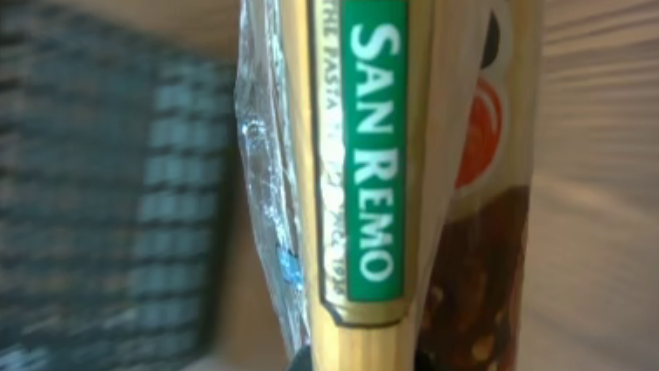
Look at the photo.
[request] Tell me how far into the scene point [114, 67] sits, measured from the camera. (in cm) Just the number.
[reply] 52.3
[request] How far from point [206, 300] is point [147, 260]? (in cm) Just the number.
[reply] 8.4
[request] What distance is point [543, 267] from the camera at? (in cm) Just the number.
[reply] 30.7
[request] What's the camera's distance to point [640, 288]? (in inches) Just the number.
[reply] 10.4
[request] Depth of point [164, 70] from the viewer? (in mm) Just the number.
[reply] 560
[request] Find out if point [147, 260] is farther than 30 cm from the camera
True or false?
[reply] true
